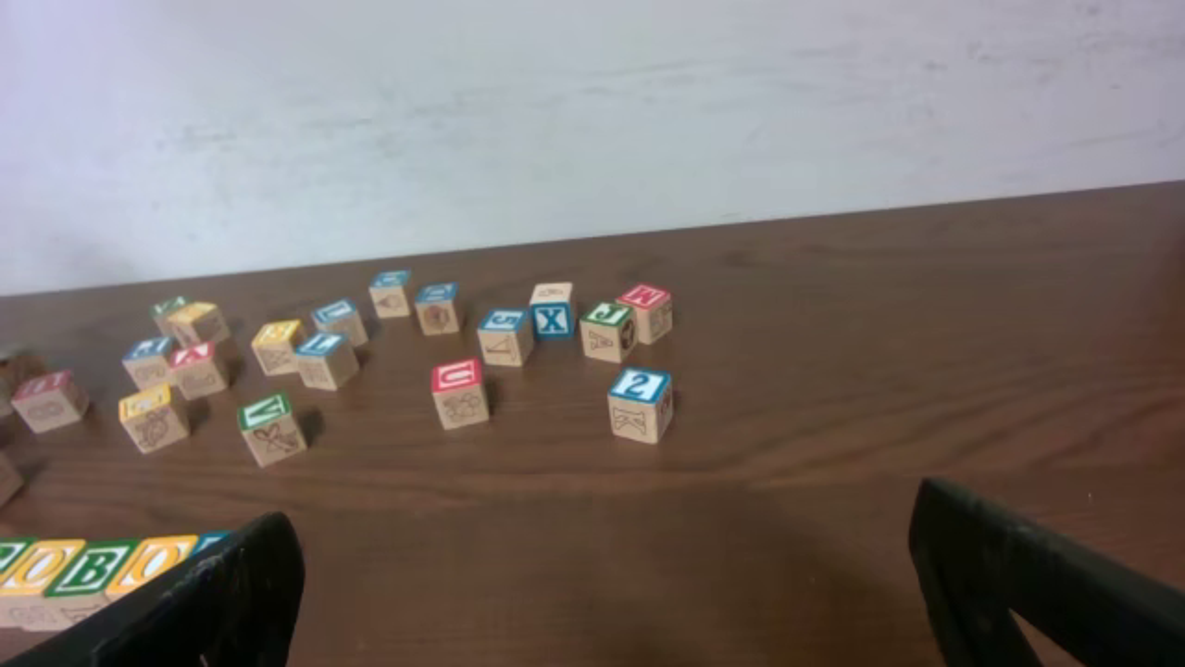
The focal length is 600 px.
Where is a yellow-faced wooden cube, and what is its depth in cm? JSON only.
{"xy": [278, 341], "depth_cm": 45.0}
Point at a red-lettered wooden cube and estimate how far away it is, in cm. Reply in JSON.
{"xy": [50, 401], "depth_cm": 42.9}
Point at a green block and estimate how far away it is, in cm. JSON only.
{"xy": [84, 580], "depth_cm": 27.6}
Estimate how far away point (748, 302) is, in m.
0.472
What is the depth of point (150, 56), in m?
0.546
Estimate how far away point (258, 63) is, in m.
0.545
